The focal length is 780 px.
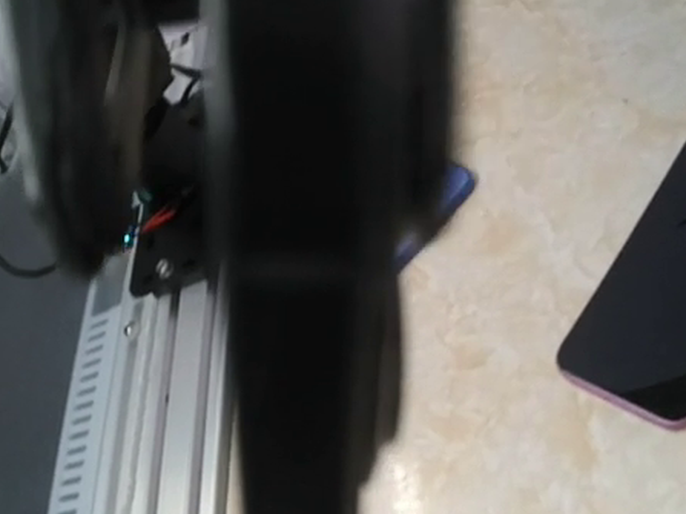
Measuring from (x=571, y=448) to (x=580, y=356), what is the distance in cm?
4.2

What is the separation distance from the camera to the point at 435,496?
345 millimetres

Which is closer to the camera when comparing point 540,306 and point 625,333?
point 625,333

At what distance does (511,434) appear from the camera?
1.131ft

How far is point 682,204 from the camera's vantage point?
14.16 inches

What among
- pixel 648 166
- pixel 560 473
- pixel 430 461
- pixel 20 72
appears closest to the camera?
pixel 20 72

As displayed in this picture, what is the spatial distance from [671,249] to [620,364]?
0.06m

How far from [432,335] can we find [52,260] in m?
0.36

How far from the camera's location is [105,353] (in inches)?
20.20

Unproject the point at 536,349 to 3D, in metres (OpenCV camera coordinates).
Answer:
(0.091, 0.043, 0.364)

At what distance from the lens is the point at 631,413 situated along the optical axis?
12.72 inches

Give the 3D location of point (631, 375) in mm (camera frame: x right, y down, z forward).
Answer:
(124, 50, 326)

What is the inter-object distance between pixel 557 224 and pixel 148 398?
262mm

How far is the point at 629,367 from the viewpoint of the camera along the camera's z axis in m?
0.33

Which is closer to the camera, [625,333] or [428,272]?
[625,333]

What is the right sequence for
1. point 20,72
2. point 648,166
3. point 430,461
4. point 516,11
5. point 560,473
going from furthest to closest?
point 516,11
point 648,166
point 430,461
point 560,473
point 20,72

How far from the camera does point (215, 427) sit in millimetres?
429

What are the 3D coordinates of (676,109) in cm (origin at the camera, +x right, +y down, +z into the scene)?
(17.9, -7.9, 40.4)

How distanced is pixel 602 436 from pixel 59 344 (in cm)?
38.6

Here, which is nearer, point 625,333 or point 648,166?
point 625,333

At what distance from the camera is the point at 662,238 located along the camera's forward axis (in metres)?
0.36

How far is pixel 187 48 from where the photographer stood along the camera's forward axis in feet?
2.30

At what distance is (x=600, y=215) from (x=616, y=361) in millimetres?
88
